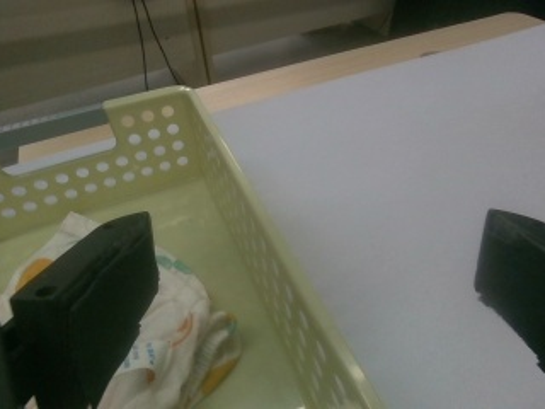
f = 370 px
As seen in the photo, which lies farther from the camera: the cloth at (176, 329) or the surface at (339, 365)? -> cloth at (176, 329)
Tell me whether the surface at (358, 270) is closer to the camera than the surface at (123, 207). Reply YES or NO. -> YES
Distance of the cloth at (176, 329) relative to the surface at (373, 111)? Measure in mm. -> 306
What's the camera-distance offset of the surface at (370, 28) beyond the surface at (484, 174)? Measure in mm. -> 1655
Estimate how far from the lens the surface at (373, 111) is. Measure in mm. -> 393
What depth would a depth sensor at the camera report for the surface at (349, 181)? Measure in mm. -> 320
